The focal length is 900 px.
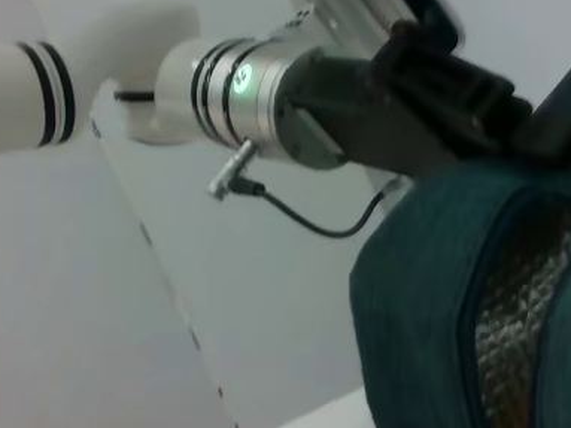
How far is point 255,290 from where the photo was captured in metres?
1.208

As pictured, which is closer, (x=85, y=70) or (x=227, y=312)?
(x=85, y=70)

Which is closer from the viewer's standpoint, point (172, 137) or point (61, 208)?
point (172, 137)

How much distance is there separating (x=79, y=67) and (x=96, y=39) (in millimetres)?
20

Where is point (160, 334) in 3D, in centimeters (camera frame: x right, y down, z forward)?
(-16.6, 16.0, 119.3)

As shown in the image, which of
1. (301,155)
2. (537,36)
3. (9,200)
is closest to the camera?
(301,155)

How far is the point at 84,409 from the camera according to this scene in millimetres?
1181

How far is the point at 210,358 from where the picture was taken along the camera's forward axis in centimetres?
119.9

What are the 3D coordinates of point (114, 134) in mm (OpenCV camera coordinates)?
(-223, -103, 1185)

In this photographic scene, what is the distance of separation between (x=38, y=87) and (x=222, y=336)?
746 millimetres

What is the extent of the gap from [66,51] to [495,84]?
28.5 centimetres

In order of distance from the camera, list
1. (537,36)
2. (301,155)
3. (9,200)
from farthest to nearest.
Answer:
(9,200) → (537,36) → (301,155)

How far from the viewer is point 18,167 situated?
1179 millimetres

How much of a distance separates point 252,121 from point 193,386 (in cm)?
82.3

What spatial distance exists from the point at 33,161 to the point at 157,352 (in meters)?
0.296

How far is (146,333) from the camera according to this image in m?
1.191

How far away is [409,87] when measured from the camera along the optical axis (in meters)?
0.317

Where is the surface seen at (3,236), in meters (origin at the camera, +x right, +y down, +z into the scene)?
(-0.364, 0.029, 1.176)

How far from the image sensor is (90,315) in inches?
46.66

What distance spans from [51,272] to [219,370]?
0.838 ft

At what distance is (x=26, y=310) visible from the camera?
1.178 m

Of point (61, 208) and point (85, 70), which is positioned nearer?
point (85, 70)

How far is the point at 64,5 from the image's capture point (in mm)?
1229
